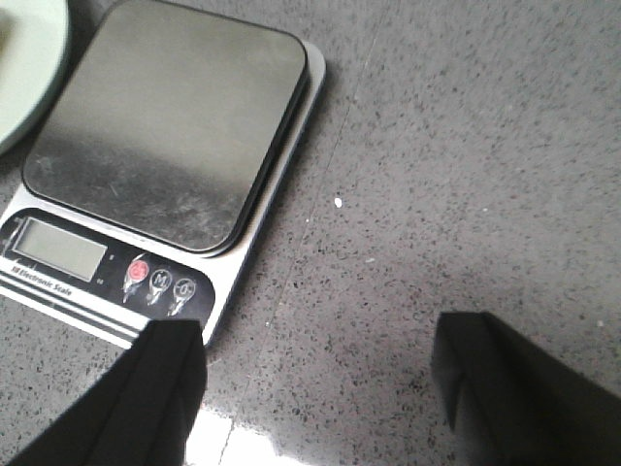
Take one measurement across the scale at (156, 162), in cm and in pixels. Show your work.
True size ≈ 14.2 cm
Opposite edges: (46, 121), (264, 216)
Size in the image = √((264 − 46)² + (216 − 121)²) = 238 px
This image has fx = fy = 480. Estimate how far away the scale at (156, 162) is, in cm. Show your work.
Distance from the camera = focal length × true size / size in the image = 480 × 14.2 / 238 = 28.6 cm
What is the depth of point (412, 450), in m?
0.24
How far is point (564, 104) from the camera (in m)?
0.29
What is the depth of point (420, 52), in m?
0.32
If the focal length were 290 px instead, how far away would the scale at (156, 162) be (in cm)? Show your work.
Distance from the camera = focal length × true size / size in the image = 290 × 14.2 / 238 = 17.3 cm
